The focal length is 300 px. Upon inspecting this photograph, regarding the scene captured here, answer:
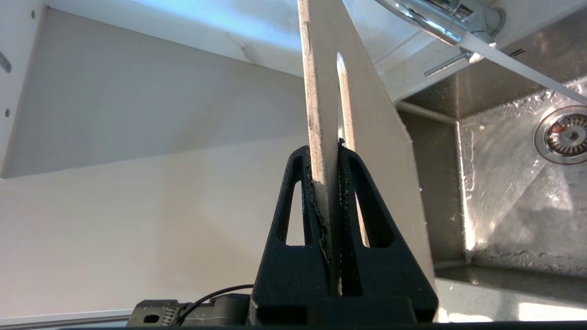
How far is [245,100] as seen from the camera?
2.415 feet

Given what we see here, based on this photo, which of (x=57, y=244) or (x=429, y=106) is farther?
(x=429, y=106)

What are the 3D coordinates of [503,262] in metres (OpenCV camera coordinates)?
(0.458, 0.210, 0.643)

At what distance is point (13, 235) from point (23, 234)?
12 mm

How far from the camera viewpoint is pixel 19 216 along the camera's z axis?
51.2 centimetres

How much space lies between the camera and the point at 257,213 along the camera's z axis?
71.4cm

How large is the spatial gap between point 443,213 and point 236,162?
1.703ft

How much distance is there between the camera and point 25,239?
0.512 meters

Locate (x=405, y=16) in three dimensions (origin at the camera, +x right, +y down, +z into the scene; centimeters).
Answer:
(11.7, -15.8, 31.0)

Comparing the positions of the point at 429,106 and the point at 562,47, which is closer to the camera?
the point at 562,47

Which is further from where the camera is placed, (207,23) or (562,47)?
(207,23)

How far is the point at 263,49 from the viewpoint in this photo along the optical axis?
0.691 m

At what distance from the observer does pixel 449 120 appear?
771 mm

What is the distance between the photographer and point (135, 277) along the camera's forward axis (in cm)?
57.7

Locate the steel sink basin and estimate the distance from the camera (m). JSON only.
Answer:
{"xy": [505, 197], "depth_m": 0.658}

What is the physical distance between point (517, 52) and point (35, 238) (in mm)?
904

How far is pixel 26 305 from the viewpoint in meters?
0.500

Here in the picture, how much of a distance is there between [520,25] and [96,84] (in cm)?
77.6
